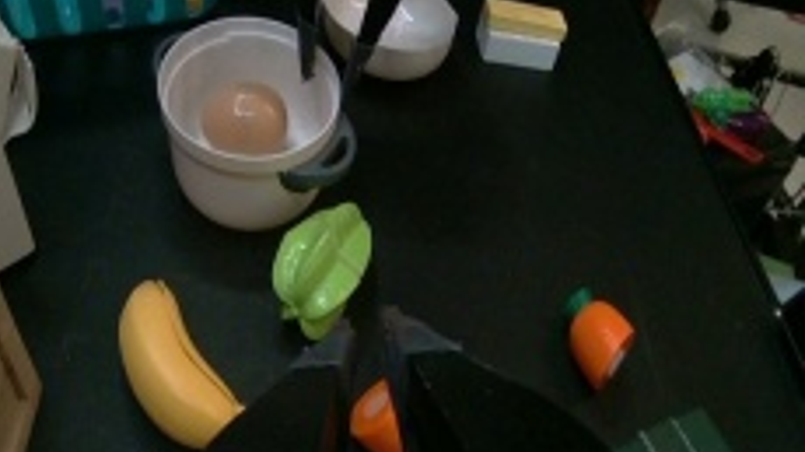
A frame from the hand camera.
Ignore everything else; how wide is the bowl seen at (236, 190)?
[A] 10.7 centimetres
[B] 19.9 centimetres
[A]
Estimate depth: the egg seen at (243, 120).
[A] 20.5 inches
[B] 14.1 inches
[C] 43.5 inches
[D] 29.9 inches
[B]
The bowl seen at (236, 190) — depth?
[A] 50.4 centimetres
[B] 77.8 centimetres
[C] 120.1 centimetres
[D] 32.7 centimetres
[D]
